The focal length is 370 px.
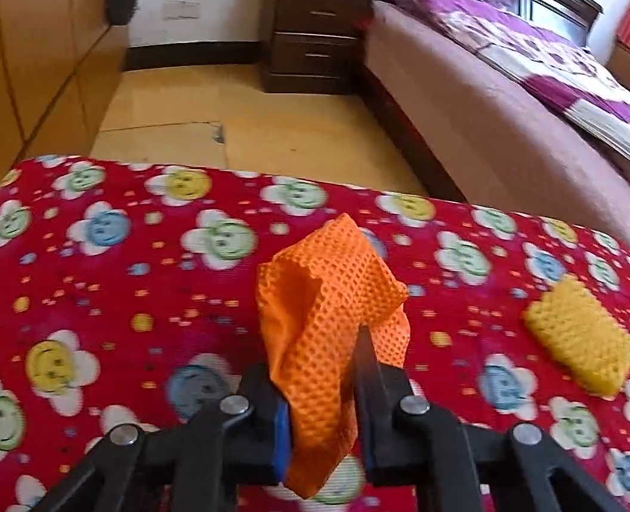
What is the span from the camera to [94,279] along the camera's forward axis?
164mm

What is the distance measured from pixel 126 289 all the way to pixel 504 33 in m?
1.62

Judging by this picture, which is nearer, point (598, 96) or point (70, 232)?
point (70, 232)

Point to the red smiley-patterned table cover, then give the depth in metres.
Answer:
(95, 323), 0.150 metres

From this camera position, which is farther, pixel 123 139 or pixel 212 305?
pixel 123 139

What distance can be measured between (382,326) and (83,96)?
1.13m

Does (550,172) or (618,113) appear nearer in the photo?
(550,172)

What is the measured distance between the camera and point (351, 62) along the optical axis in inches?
56.30

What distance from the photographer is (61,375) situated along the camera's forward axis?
0.13 metres

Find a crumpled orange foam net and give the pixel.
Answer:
[327, 312]

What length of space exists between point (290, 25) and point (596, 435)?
1522 millimetres

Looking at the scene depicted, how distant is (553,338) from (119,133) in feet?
4.52

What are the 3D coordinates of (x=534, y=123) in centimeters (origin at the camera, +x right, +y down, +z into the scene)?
(52.0, -31.0, 71.6)

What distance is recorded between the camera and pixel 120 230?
0.612 feet

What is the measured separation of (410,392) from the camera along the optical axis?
84 millimetres

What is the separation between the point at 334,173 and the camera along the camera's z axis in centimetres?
115.9

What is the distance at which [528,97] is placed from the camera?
819 mm

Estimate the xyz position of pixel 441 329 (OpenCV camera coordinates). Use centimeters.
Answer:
(6.5, 3.8, 18.0)

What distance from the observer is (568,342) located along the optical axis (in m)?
0.17
